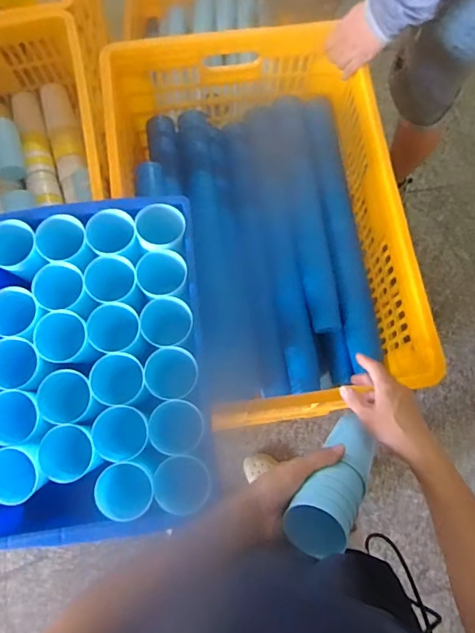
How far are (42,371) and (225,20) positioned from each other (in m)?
1.20

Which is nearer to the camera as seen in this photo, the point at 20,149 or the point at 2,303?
the point at 2,303

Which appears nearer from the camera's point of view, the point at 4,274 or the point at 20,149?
the point at 4,274

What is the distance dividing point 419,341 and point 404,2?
49.8 centimetres

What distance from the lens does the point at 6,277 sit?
0.58 metres

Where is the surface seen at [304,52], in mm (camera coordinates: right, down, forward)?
(124, -487, 863)

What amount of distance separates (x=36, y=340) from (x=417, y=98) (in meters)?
0.97

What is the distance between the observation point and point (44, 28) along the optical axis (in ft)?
2.67

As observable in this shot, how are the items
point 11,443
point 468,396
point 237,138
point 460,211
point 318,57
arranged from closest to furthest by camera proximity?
point 11,443 → point 318,57 → point 237,138 → point 468,396 → point 460,211

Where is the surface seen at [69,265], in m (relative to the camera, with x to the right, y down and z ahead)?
(-0.207, -0.063, 0.576)

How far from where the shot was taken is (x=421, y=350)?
696 millimetres

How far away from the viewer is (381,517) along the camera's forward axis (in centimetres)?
130.4

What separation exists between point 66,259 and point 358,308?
0.53 metres

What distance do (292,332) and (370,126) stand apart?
38.5 centimetres

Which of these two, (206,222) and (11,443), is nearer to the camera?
(11,443)

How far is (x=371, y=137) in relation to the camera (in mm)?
782

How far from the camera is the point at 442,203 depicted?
152.2cm

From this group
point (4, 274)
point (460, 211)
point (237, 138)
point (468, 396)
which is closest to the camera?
point (4, 274)

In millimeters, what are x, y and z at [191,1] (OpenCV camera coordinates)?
(-127, -873, 1289)

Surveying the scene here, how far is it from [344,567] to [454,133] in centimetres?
157.3

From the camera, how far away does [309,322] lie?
2.901 ft

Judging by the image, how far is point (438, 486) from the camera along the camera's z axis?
45.9cm

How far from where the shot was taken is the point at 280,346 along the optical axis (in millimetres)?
900
